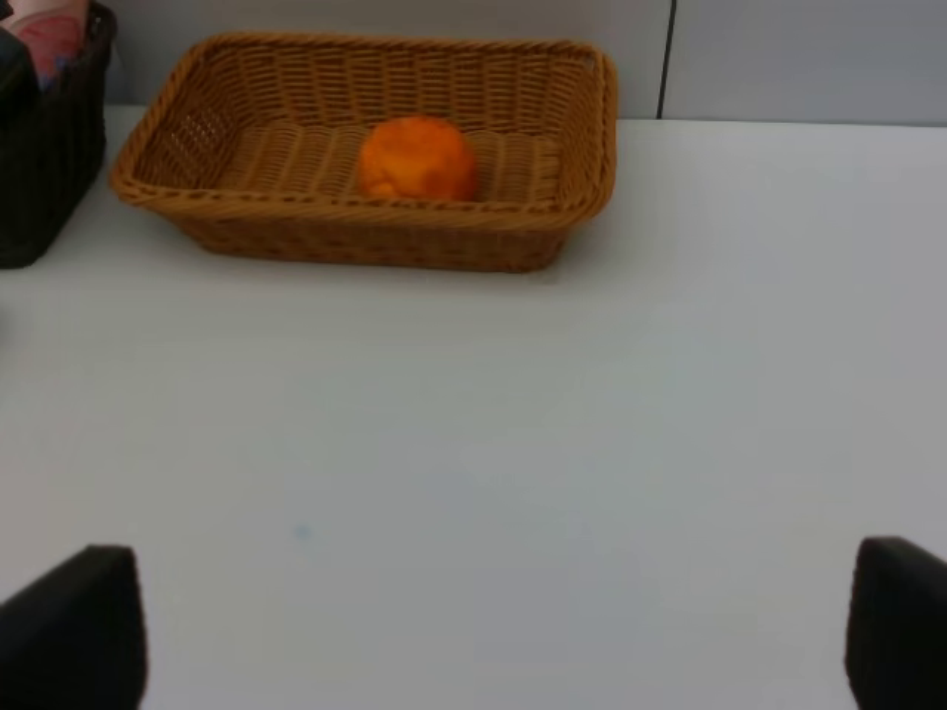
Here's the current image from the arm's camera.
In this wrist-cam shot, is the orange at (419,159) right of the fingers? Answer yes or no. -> No.
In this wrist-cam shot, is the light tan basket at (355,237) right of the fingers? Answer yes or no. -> No.
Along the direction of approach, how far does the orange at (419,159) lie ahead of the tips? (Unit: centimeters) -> Only counting the approach direction, the orange at (419,159) is forward of the fingertip plane by 43.9 centimeters.
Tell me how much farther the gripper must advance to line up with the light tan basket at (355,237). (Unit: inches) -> Measured along the approach axis, the fingertips are short of the light tan basket at (355,237) by 16.8 inches.
